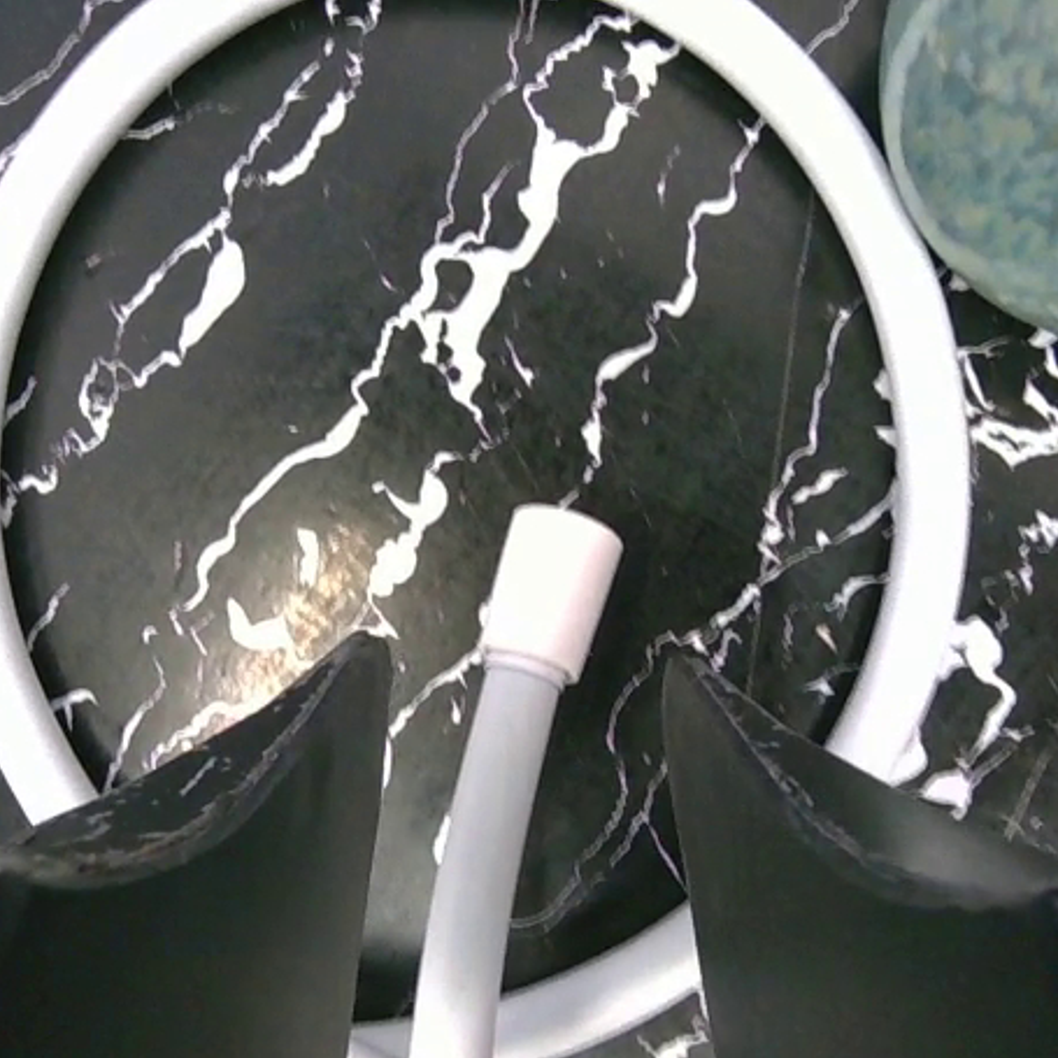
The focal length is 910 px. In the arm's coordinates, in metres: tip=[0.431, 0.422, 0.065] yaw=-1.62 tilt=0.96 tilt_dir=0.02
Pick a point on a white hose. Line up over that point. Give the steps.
White hose: at (556, 1017)
Where the gripper would land: (527, 671)
Error right in the picture ≈ 0.003 m
Error up in the picture ≈ -0.072 m
Picture right, in the arm's axes = (cos(yaw), sin(yaw)) = (cos(-1.62), sin(-1.62)) = (-0.049, -0.999)
Picture up, in the arm's axes = (-sin(yaw), cos(yaw)) = (0.999, -0.049)
Move = error right × picture right + error up × picture up = 0.003 × (-0.049, -0.999) + (-0.072) × (0.999, -0.049) = (-0.072, 0.001) m
Goal = tip + move = (0.431, 0.422) + (-0.072, 0.001) = (0.359, 0.423) m
Length of the move = √((-0.072)² + 0.001²) = 0.072 m
Lined up before moving (within 0.02 m)? 0.072 ≥ 0.02, so no
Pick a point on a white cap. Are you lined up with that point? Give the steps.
White cap: at (556, 568)
Where the gripper would land: (527, 671)
Error right in the picture ≈ 0.005 m
Error up in the picture ≈ 0.018 m
Picture right, in the arm's axes = (cos(yaw), sin(yaw)) = (cos(-1.62), sin(-1.62)) = (-0.049, -0.999)
Picture up, in the arm's axes = (-sin(yaw), cos(yaw)) = (0.999, -0.049)
Move = error right × picture right + error up × picture up = 0.005 × (-0.049, -0.999) + 0.018 × (0.999, -0.049) = (0.018, -0.006) m
Goal = tip + move = (0.431, 0.422) + (0.018, -0.006) = (0.449, 0.416) m
Length of the move = √(0.018² + (-0.006)²) = 0.019 m
Lined up (within 0.02 m)? 0.019 < 0.02, so yes
